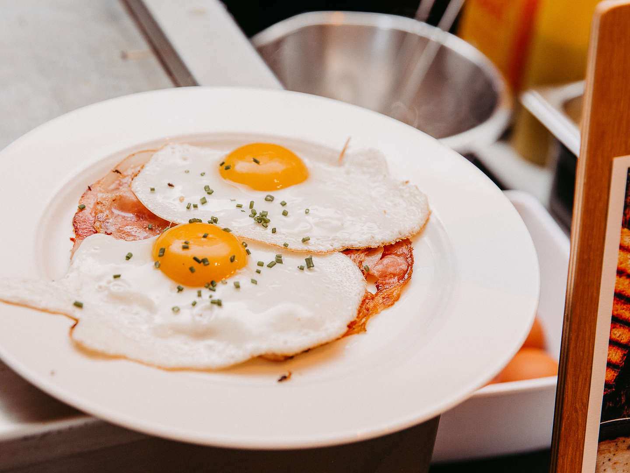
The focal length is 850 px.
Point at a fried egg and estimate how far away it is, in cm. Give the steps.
Position in the image: (283, 196)
Edges: (134, 178), (429, 211)
Size in pixels = sqrt((429 - 134)**2 + (211 - 178)**2) = 297 px
True size ~ 14.7 cm
Distance from the camera = focal length * true size / size in pixels = 850 * 14.7 / 297 = 42.1 cm
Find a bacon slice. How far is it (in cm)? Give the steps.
Position in the image: (116, 206)
Edges: (73, 253), (154, 151)
Size in pixels = sqrt((154 - 73)**2 + (253 - 151)**2) = 130 px
True size ~ 6.2 cm
Distance from the camera = focal length * true size / size in pixels = 850 * 6.2 / 130 = 40.5 cm
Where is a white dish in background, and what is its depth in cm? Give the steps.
Position in the image: (515, 398)
Edges: (487, 455), (557, 224)
Size in pixels = sqrt((557 - 487)**2 + (455 - 224)**2) = 241 px
True size ~ 12.6 cm
Distance from the camera = focal length * true size / size in pixels = 850 * 12.6 / 241 = 44.4 cm
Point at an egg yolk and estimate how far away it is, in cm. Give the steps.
Position in the image: (198, 254)
Edges: (152, 252), (246, 255)
Size in pixels = sqrt((246 - 152)**2 + (255 - 252)**2) = 94 px
True size ~ 4.1 cm
Distance from the camera = focal length * true size / size in pixels = 850 * 4.1 / 94 = 37.1 cm
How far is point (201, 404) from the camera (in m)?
0.309
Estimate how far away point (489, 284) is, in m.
0.366
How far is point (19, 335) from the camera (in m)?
0.316
